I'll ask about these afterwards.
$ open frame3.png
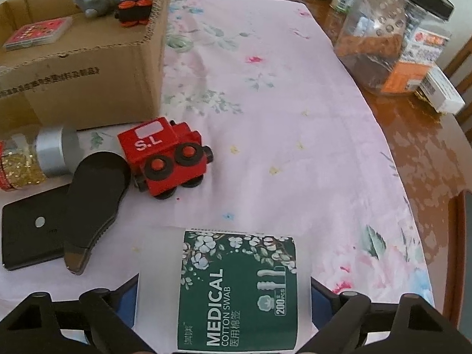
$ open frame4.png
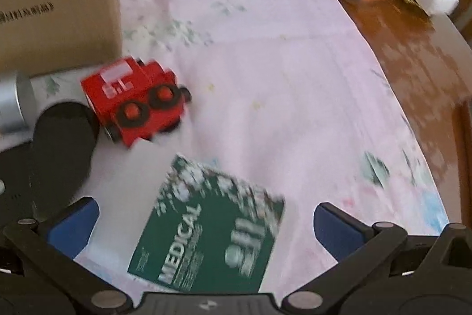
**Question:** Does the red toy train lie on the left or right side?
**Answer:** Left

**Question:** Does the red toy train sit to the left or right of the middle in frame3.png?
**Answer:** Left

